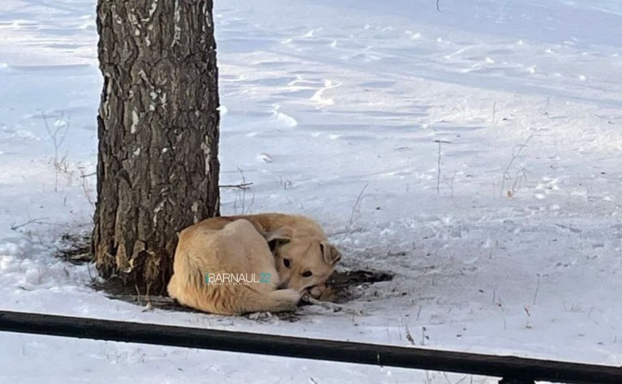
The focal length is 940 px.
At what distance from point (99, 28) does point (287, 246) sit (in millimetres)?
1770

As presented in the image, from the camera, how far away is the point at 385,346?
2.04 metres

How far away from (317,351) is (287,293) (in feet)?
11.4

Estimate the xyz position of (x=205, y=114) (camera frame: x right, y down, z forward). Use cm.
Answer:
(-65, -48, 582)

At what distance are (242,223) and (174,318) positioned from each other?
878mm

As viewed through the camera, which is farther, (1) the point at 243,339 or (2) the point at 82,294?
(2) the point at 82,294

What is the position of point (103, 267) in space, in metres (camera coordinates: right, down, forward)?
(-1.34, 0.49, 6.09)

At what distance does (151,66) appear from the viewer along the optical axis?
564cm

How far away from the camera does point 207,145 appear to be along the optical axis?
5887 mm

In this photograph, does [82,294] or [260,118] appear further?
[260,118]

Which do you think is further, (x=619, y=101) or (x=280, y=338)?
(x=619, y=101)

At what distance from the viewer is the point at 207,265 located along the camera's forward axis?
17.6 ft

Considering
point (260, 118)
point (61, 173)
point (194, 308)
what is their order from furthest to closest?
1. point (260, 118)
2. point (61, 173)
3. point (194, 308)

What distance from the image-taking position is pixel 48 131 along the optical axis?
1038 cm

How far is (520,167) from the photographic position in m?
9.29

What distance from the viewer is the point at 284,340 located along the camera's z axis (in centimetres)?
207

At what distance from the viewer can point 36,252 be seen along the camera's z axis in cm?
640

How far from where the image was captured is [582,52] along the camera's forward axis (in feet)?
50.1

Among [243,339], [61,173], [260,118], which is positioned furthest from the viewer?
[260,118]

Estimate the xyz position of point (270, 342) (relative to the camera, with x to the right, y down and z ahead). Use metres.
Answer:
(-0.09, 0.33, 2.07)

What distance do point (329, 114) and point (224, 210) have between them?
13.1ft

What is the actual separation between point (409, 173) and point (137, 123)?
3.85 metres

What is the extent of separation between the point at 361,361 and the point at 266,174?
696 cm
